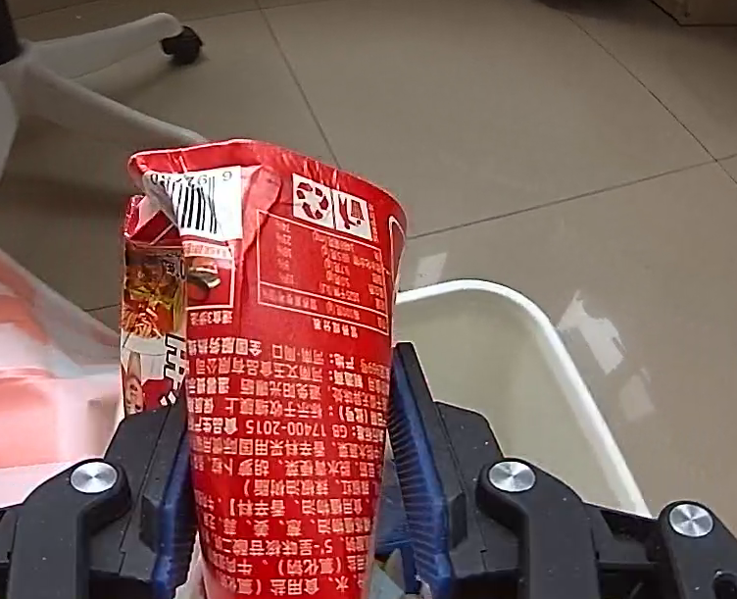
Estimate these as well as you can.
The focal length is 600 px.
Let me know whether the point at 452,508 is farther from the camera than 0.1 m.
No
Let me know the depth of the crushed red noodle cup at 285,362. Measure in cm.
9 cm
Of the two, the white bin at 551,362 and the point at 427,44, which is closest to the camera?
The white bin at 551,362
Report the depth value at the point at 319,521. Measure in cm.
9 cm
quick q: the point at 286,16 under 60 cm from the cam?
No
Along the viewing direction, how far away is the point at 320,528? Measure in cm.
9 cm
